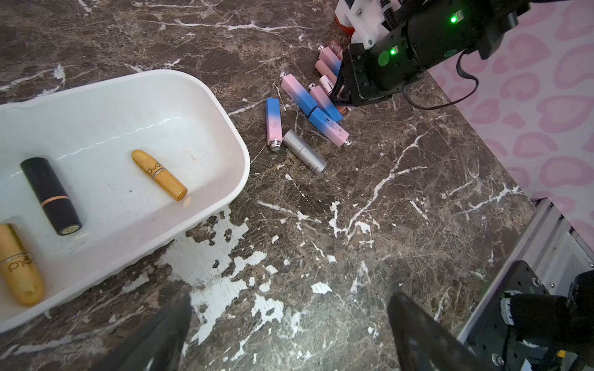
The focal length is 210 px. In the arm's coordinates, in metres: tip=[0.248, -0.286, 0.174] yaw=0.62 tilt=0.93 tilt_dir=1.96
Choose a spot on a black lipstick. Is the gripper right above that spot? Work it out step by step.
Black lipstick: at (50, 194)
Spot straight below the gripper: (249, 290)
Error right in the image ≈ -0.200 m
Error up in the image ≈ 0.081 m
Image right, in the arm's axes = (cos(yaw), sin(yaw)) = (cos(0.62), sin(0.62)) = (0.814, 0.581)
Image up, in the arm's axes = (-sin(yaw), cos(yaw)) = (-0.581, 0.814)
Move = error right × image right + error up × image up = -0.200 × (0.814, 0.581) + 0.081 × (-0.581, 0.814) = (-0.210, -0.050) m
Goal = tip + move = (0.248, -0.286) + (-0.210, -0.050) = (0.038, -0.336) m
Length of the move = √((-0.210)² + (-0.050)²) = 0.216 m
Lined up (within 0.02 m)? 0.216 ≥ 0.02, so no
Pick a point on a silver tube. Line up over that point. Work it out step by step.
Silver tube: at (304, 151)
Spot straight below the gripper: (249, 290)
Error right in the image ≈ 0.064 m
Error up in the image ≈ 0.173 m
Image right, in the arm's axes = (cos(yaw), sin(yaw)) = (cos(0.62), sin(0.62)) = (0.814, 0.581)
Image up, in the arm's axes = (-sin(yaw), cos(yaw)) = (-0.581, 0.814)
Move = error right × image right + error up × image up = 0.064 × (0.814, 0.581) + 0.173 × (-0.581, 0.814) = (-0.048, 0.178) m
Goal = tip + move = (0.248, -0.286) + (-0.048, 0.178) = (0.200, -0.108) m
Length of the move = √((-0.048)² + 0.178²) = 0.184 m
Already lined up (within 0.02 m)? 0.184 ≥ 0.02, so no
